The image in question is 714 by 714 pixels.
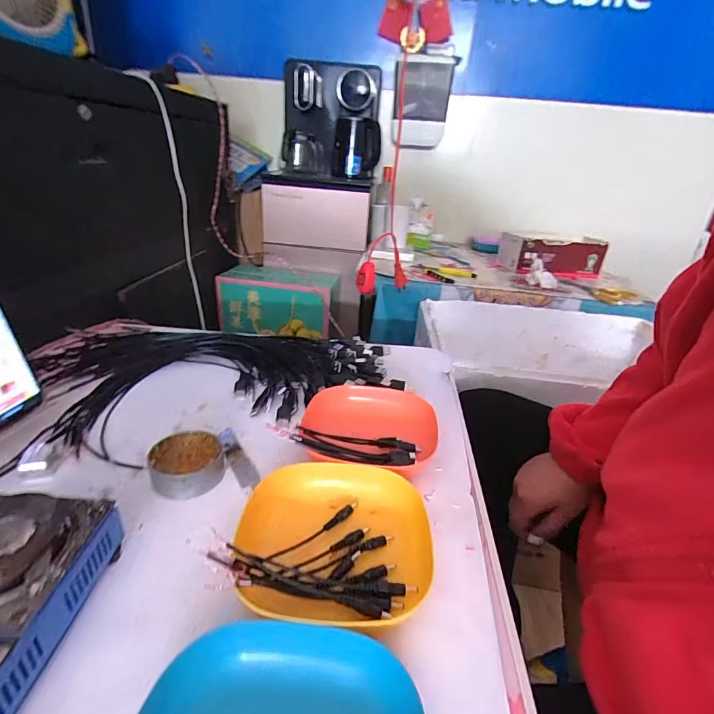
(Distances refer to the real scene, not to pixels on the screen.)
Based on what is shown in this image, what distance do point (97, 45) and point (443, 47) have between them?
3.707 feet

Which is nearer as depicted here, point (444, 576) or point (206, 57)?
point (444, 576)

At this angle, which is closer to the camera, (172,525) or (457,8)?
(172,525)

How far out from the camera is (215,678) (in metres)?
0.219

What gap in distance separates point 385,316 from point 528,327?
333 millimetres

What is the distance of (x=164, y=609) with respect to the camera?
0.904ft

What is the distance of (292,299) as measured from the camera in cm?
111.5

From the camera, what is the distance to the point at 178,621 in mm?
267

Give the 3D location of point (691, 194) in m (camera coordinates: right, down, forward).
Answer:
(1.188, -0.578, 1.459)

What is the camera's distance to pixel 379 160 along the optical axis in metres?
1.308

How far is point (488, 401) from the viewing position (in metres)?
0.659

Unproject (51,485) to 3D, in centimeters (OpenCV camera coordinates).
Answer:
(-27.3, 11.4, 36.7)

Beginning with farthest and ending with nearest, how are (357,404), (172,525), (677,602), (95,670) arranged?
1. (357,404)
2. (172,525)
3. (95,670)
4. (677,602)

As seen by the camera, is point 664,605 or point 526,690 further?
point 526,690

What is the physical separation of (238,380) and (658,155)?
62.36 inches

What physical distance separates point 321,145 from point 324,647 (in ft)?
4.480

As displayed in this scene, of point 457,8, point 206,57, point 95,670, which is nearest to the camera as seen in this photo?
point 95,670

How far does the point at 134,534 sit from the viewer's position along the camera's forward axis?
327 millimetres

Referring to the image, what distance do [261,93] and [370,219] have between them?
0.468m

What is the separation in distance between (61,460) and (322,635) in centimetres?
30.1

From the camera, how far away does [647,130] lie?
1301mm

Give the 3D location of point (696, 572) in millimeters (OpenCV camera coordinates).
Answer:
(165, 105, 201)

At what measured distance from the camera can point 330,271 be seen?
120.7 centimetres
